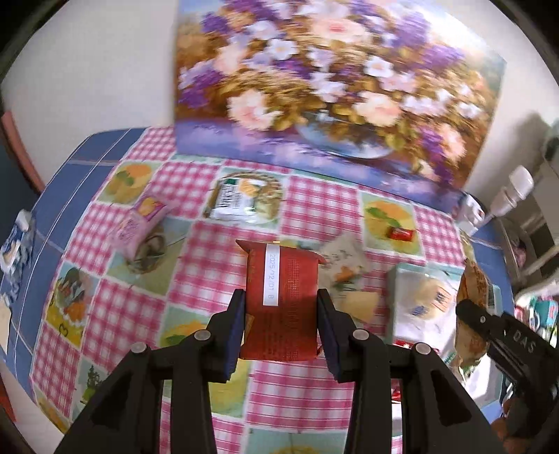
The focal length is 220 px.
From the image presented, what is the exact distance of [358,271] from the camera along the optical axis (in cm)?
26.4

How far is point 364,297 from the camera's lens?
0.756 feet

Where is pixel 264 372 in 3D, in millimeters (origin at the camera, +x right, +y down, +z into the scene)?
(-16, 149, 206)

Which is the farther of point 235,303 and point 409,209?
point 409,209

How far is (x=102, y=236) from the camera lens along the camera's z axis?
26.9 centimetres

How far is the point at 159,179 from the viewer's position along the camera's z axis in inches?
13.30

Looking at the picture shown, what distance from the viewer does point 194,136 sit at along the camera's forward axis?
34.8 cm

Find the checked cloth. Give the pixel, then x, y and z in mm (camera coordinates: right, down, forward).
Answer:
(196,258), at (-110, 26, 270)

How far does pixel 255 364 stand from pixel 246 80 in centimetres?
40.0

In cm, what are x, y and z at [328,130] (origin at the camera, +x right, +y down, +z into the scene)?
(8.1, -17.8, 31.2)

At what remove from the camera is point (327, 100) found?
0.909 ft

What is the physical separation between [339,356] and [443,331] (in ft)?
0.992

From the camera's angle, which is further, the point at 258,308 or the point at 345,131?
the point at 345,131

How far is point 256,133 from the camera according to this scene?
1.099ft

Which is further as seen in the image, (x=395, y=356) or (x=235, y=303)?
(x=235, y=303)

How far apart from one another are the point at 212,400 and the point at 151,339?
0.340ft

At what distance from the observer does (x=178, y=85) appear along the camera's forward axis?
27.8 cm

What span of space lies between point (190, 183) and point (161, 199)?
7.0 centimetres
